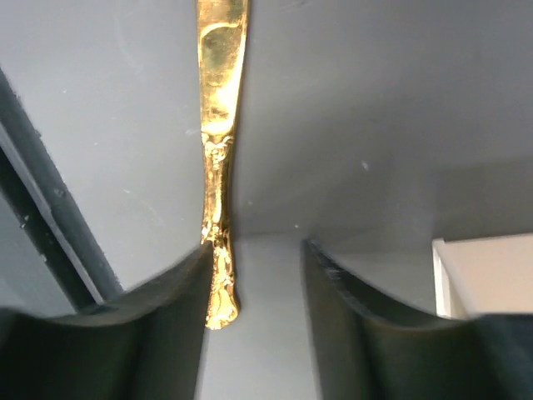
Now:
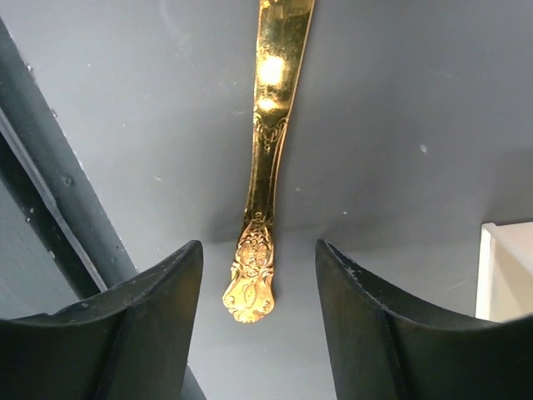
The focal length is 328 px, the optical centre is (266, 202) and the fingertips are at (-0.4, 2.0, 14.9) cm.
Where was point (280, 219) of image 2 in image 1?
[235, 231]
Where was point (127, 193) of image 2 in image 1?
[103, 204]
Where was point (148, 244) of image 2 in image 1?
[124, 251]
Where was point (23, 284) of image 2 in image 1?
[21, 284]
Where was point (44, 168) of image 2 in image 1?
[40, 181]
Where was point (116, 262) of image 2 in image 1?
[103, 267]
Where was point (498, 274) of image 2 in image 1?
[446, 291]
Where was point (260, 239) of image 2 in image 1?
[218, 250]
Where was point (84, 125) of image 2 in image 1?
[64, 144]
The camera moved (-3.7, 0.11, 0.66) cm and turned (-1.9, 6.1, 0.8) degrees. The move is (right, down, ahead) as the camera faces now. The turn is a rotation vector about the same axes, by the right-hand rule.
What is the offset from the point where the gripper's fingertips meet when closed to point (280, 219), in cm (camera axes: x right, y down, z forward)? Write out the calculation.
Match in image 1: (235, 231)
Lens distortion: small
Corrected for the turn = (235, 231) rotated by (1.9, -6.1, -0.8) degrees = (200, 221)
Parallax in x = 200 - 280 = -80 px
Pixels from centre = 200 - 266 = -66 px
Depth = (focal length * move right - pixels from centre * move ahead) / parallax = (328 * (-3.7) - (-66) * 0.66) / (-80) = (-1213.6 - (-43.56)) / (-80) = -1170.04 / (-80) = 14.6 cm
Right of the camera = (x - centre x) * depth / focal length = (280 - 266) * 14.6 / 328 = 0.6 cm
Down from the camera = (y - centre y) * depth / focal length = (219 - 202) * 14.6 / 328 = 0.8 cm
From the fingertips = (right, down, depth) - fingertips = (0.6, 0.8, 14.6) - (-0.4, 2.0, 14.9) = (1.0, -1.2, -0.3) cm
Would closing now pinch that exact spot? maybe
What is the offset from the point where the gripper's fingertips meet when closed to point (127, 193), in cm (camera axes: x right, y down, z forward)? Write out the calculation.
Match in image 1: (103, 204)
Lens distortion: small
Corrected for the turn = (103, 204) rotated by (1.9, -6.1, -0.8) degrees = (57, 196)
Parallax in x = 57 - 127 = -70 px
Pixels from centre = 57 - 266 = -209 px
Depth = (focal length * move right - pixels from centre * move ahead) / parallax = (328 * (-3.7) - (-209) * 0.66) / (-70) = (-1213.6 - (-137.94)) / (-70) = -1075.66 / (-70) = 15.4 cm
Right of the camera = (x - centre x) * depth / focal length = (127 - 266) * 15.4 / 328 = -6.5 cm
Down from the camera = (y - centre y) * depth / focal length = (193 - 202) * 15.4 / 328 = -0.4 cm
From the fingertips = (right, down, depth) - fingertips = (-6.5, -0.4, 15.4) - (-0.4, 2.0, 14.9) = (-6.1, -2.4, 0.5) cm
Would closing now pinch that exact spot? no
